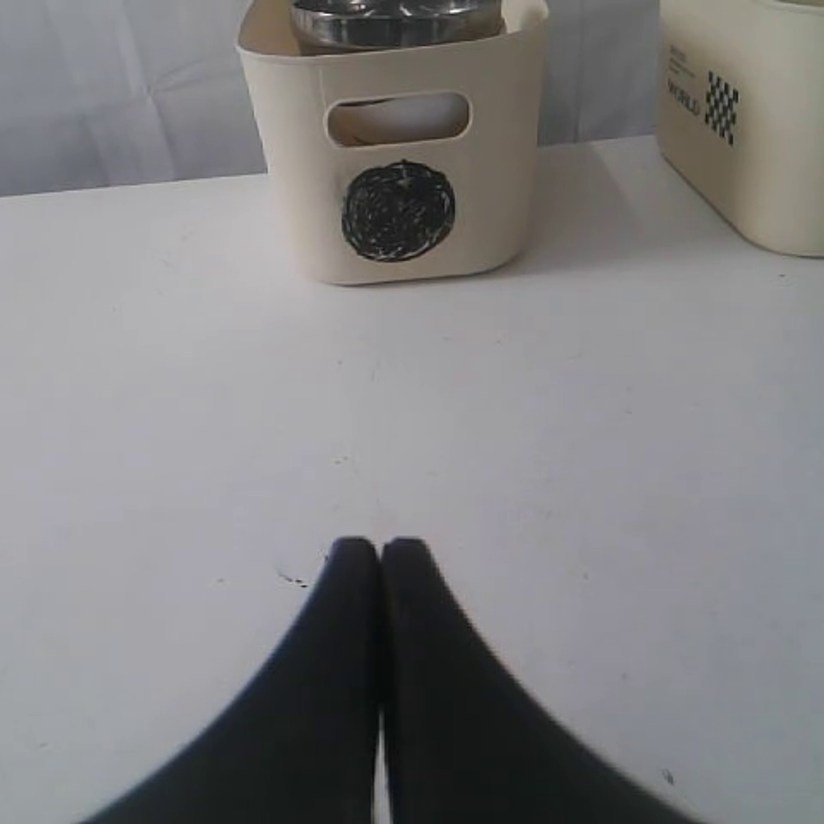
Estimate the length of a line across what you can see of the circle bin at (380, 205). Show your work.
Real size ≈ 15.5 cm
Edge pixels: (263, 142), (536, 142)
Size in the image = 536 - 263 = 273 px
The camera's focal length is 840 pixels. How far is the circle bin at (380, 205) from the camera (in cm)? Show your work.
Depth = focal length * real size / size in the image = 840 * 15.5 / 273 = 47.7 cm
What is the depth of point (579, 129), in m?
0.757
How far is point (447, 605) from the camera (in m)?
0.094
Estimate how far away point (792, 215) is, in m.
0.491
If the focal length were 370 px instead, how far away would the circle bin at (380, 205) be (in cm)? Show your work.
Depth = focal length * real size / size in the image = 370 * 15.5 / 273 = 21.0 cm
